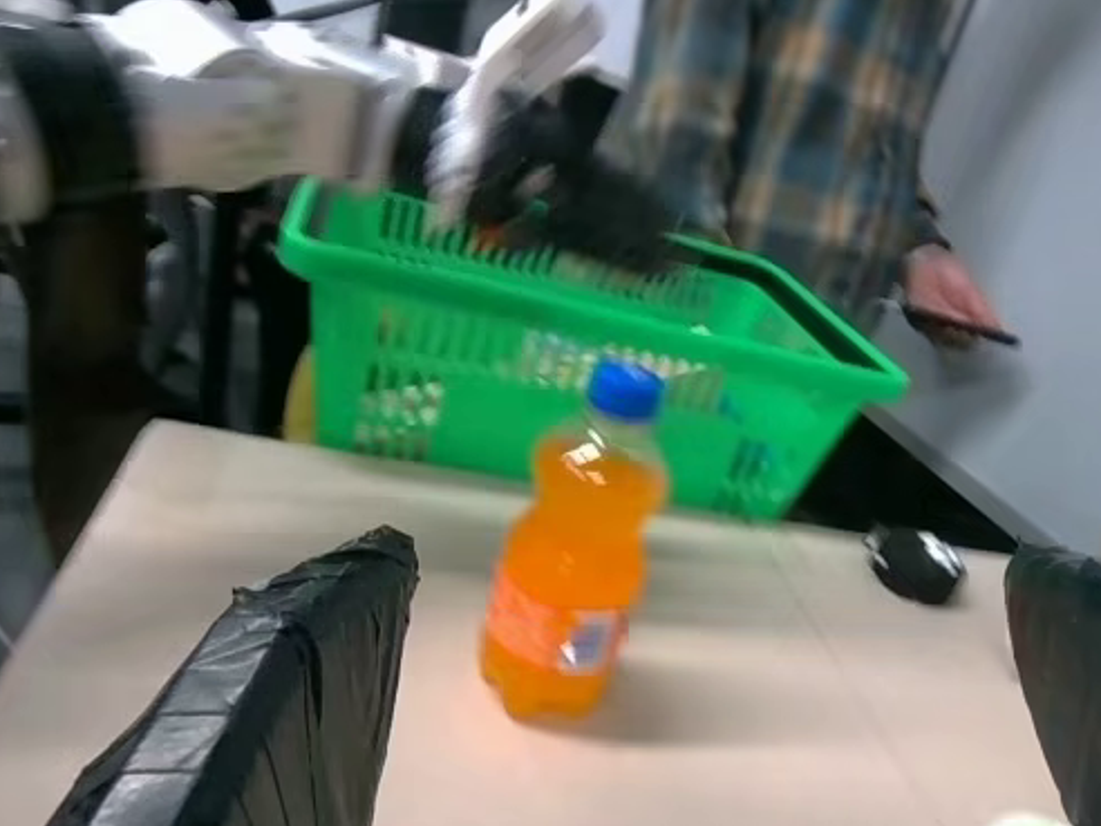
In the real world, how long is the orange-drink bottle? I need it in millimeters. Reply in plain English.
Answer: The longest measurement of the orange-drink bottle is around 156 millimetres.
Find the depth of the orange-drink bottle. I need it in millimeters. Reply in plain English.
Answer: The orange-drink bottle has a depth from the camera of 358 millimetres.
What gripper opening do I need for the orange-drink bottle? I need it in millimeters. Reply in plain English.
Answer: To grasp the orange-drink bottle, the gripper must open about 57 millimetres.
